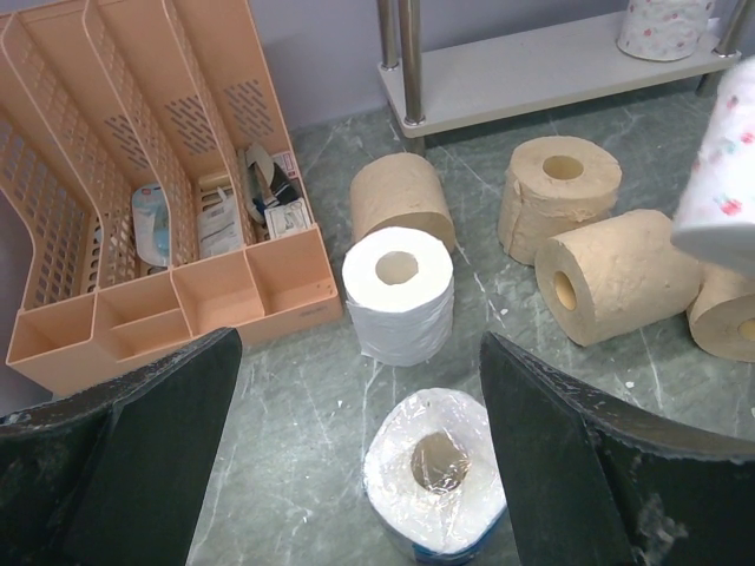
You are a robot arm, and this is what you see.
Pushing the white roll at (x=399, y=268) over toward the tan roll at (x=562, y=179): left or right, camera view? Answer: right
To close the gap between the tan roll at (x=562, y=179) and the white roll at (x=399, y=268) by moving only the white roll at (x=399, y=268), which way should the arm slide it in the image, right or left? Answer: right
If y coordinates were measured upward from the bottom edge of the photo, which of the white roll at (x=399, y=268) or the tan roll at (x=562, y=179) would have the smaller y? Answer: the white roll
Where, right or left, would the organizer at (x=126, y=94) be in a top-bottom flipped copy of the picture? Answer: left
